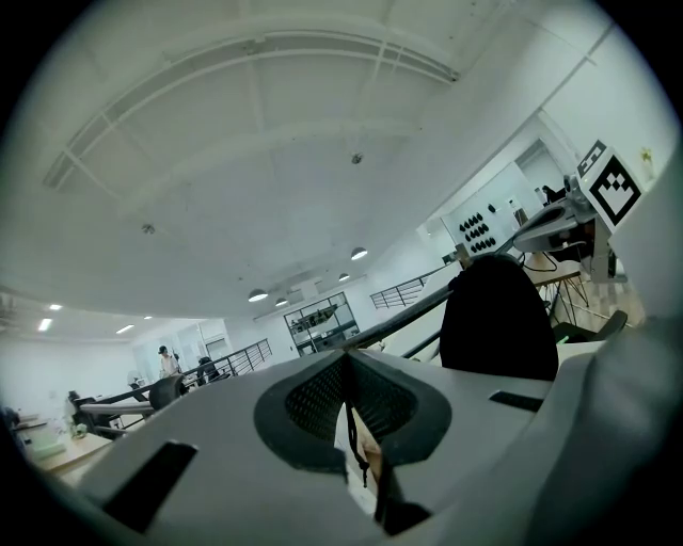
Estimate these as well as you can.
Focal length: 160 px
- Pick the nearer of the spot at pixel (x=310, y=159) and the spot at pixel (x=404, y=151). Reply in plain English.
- For the spot at pixel (x=310, y=159) versus the spot at pixel (x=404, y=151), closer to the camera is the spot at pixel (x=310, y=159).
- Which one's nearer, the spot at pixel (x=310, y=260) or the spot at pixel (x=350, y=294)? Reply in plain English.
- Looking at the spot at pixel (x=310, y=260) and the spot at pixel (x=350, y=294), the camera sits closer to the spot at pixel (x=310, y=260).
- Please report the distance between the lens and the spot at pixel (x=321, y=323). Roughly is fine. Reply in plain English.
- From the lens, the spot at pixel (x=321, y=323) is about 7.0 m away.
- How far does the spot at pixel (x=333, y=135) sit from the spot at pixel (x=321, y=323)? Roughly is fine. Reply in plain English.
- The straight-line distance between the spot at pixel (x=321, y=323) and the spot at pixel (x=333, y=135) is 6.7 m.
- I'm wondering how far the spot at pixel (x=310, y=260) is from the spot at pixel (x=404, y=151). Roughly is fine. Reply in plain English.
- The segment joining the spot at pixel (x=404, y=151) and the spot at pixel (x=310, y=260) has a length of 4.1 m.
